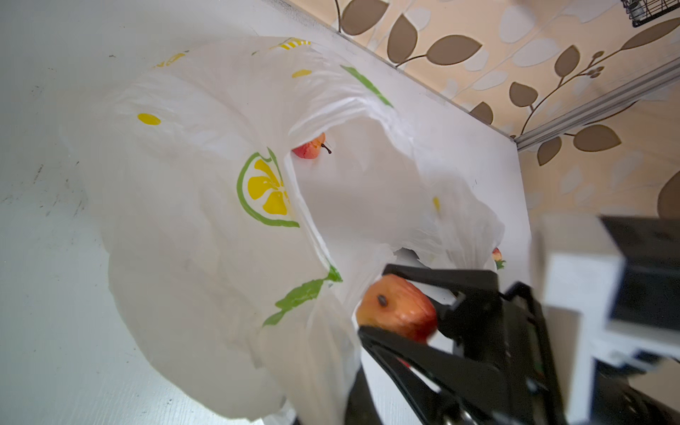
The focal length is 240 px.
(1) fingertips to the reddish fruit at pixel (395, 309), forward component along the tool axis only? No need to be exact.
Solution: ~5 centimetres.
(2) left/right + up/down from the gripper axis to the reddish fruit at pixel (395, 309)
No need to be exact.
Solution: 4 centimetres right, then 3 centimetres down.
